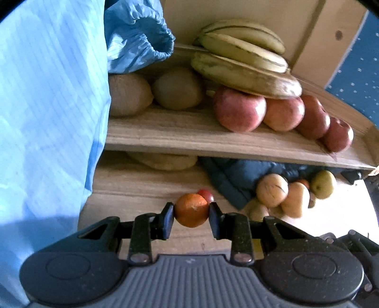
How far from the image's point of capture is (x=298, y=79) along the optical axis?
22.1 cm

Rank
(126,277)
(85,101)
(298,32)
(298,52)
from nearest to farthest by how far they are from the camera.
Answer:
(126,277), (85,101), (298,32), (298,52)

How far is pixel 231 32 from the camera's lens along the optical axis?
0.160 metres

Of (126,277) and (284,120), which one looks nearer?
(126,277)

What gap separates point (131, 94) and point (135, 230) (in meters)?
0.147

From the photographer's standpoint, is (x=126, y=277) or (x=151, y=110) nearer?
(x=126, y=277)

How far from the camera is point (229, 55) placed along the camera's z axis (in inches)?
6.27

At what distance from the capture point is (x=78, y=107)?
0.116m

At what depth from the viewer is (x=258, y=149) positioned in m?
0.208

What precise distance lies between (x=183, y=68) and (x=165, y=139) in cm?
8.7

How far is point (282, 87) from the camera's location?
6.09 inches

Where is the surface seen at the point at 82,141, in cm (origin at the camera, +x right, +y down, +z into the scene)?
(-9.1, -1.9, 12.6)

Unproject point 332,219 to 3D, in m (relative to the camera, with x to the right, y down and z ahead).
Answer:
(0.273, 0.108, 0.244)

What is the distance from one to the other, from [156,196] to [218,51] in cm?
18.9

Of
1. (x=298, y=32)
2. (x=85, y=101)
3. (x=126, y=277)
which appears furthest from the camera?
(x=298, y=32)

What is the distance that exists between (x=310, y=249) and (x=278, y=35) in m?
0.267

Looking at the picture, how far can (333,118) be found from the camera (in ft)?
0.754

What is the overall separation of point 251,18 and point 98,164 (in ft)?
0.970

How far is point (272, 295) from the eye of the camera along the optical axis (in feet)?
0.126

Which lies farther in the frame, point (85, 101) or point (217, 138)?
point (217, 138)

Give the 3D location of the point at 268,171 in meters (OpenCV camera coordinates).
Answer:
(0.108, 0.011, 0.228)

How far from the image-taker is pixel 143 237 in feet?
0.245

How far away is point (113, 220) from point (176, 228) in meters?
0.123
